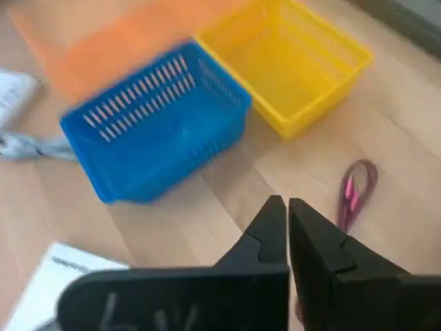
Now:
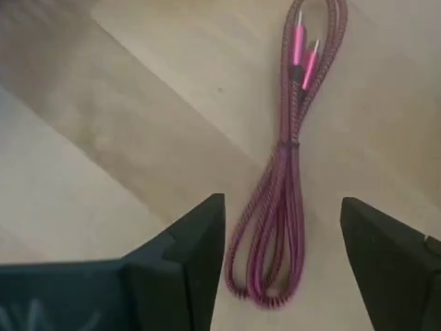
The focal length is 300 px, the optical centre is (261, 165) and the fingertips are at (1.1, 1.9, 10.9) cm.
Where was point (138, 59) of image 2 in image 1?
[270, 186]
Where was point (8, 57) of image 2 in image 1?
[216, 179]
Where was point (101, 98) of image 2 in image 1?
[250, 200]
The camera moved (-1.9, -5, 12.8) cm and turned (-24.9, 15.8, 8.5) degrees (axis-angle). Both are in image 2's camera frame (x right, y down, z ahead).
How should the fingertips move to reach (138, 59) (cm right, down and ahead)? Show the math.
Match in image 1: (270, 186)
Lens distortion: small
Without the rotation = (270, 186) rotated by (24.9, -15.8, -8.5) degrees = (175, 54)
Parallax in x = 175 - 138 = 37 px
Pixels from centre = 175 - 261 = -86 px
Depth = (focal length × move right - pixels from centre × move ahead) / parallax = (300 × (-1.9) - (-86) × 12.8) / 37 = (-570 - (-1100.8)) / 37 = 530.8 / 37 = 14.3 cm
Right of the camera = (x - centre x) × depth / focal length = (138 - 261) × 14.3 / 300 = -5.9 cm
Down from the camera = (y - centre y) × depth / focal length = (59 - 165) × 14.3 / 300 = -5.1 cm
From the fingertips = (right, down, depth) - fingertips = (-5.9, -5.1, 14.3) - (1.1, 1.9, 10.9) = (-7.0, -7.0, 3.4) cm
Between the fingers? no
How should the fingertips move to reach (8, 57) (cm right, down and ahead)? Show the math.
Match in image 1: (216, 179)
Lens distortion: small
Without the rotation = (216, 179) rotated by (24.9, -15.8, -8.5) degrees = (109, 52)
Parallax in x = 109 - 8 = 101 px
Pixels from centre = 109 - 261 = -152 px
Depth = (focal length × move right - pixels from centre × move ahead) / parallax = (300 × (-1.9) - (-152) × 12.8) / 101 = (-570 - (-1945.6)) / 101 = 1375.6 / 101 = 13.6 cm
Right of the camera ≈ -11.6 cm
Down from the camera ≈ -5.0 cm
From the fingertips = (right, down, depth) - fingertips = (-11.6, -5.0, 13.6) - (1.1, 1.9, 10.9) = (-12.7, -6.9, 2.7) cm
Between the fingers? no
